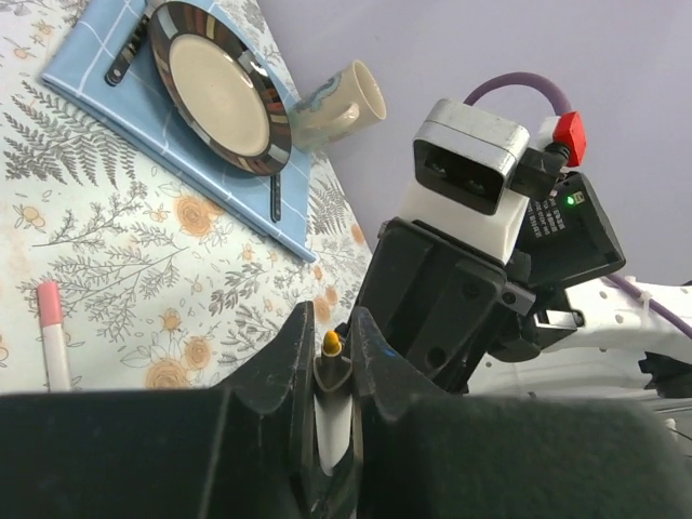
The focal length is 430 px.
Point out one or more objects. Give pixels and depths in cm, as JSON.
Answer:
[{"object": "pink-capped pen", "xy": [49, 334], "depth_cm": 28.0}]

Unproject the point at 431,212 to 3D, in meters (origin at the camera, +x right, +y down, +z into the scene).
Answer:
(0.045, -0.024, 0.201)

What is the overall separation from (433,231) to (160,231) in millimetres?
283

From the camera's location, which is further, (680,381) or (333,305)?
(333,305)

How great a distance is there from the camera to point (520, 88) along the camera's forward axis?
2.134 feet

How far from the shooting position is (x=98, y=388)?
30.0 centimetres

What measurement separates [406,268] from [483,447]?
6.47 inches

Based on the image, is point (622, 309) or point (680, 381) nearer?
point (622, 309)

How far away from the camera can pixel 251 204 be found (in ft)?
1.690

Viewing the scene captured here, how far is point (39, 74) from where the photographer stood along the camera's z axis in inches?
13.42

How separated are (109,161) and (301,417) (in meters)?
0.368

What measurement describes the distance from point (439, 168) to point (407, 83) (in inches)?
23.56

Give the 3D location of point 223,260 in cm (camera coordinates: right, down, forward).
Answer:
(-12.1, -0.4, 44.9)

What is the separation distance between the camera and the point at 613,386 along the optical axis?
0.444 metres

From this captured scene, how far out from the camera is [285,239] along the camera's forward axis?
0.527 metres

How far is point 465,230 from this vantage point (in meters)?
0.196

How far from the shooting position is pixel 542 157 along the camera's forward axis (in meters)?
0.163

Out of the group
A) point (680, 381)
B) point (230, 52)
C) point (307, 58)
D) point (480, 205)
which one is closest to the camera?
point (480, 205)
